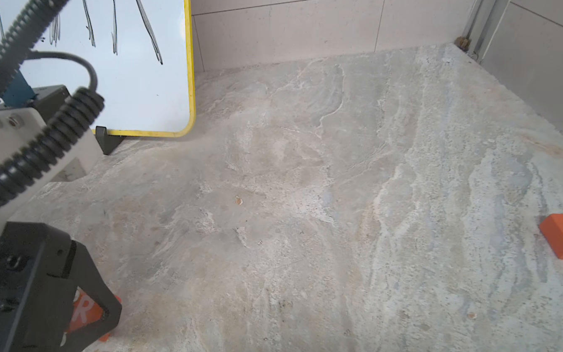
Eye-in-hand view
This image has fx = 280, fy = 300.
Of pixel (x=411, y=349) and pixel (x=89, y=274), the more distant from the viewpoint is pixel (x=411, y=349).
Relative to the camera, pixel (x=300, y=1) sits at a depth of 50.1 cm.
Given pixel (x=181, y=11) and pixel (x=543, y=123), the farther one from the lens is pixel (x=543, y=123).
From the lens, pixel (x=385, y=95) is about 41.9 cm away.
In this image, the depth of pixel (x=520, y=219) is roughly 26.4 cm.
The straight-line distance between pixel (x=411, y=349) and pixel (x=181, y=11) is 35.1 cm.
